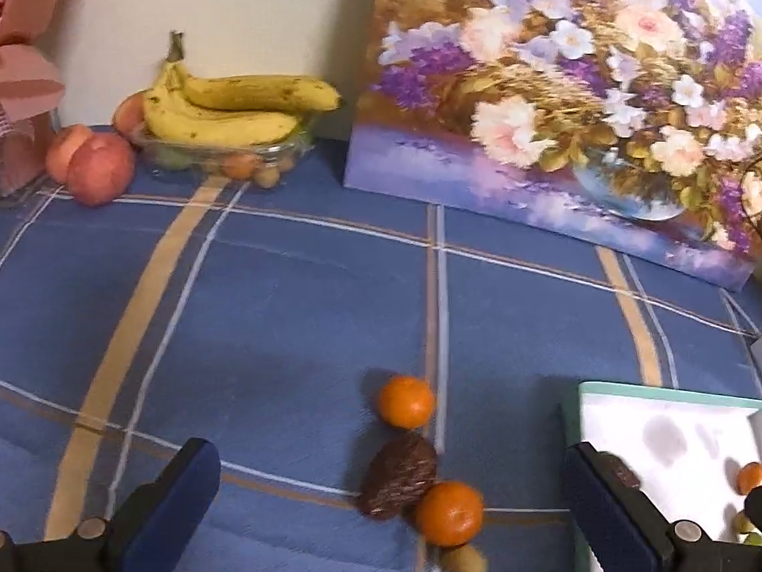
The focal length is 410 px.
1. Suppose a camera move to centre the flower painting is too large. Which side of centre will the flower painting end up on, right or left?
Left
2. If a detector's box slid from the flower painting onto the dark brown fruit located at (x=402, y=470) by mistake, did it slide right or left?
Left
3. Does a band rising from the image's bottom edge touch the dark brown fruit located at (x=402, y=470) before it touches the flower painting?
Yes
